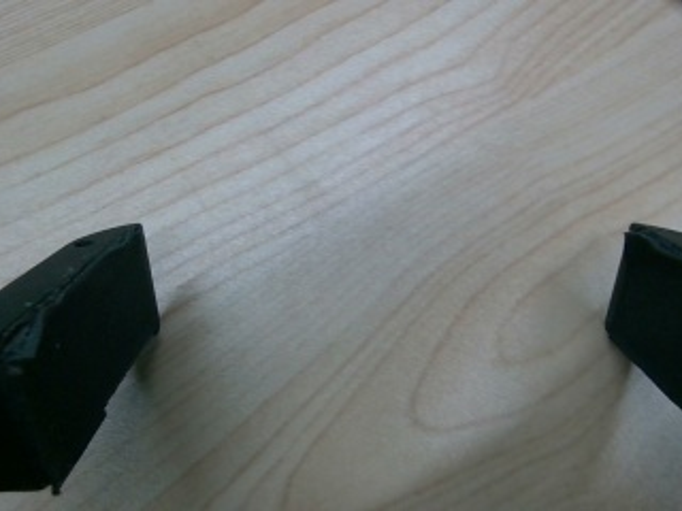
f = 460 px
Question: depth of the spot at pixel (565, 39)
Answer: Roughly 0.127 meters from the viewpoint.

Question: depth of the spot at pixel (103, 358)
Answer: Roughly 0.070 meters from the viewpoint.

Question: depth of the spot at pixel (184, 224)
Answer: Roughly 0.112 meters from the viewpoint.

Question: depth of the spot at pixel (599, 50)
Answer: Roughly 0.127 meters from the viewpoint.

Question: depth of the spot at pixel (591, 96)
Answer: Roughly 0.123 meters from the viewpoint.

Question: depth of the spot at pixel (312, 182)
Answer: Roughly 0.115 meters from the viewpoint.

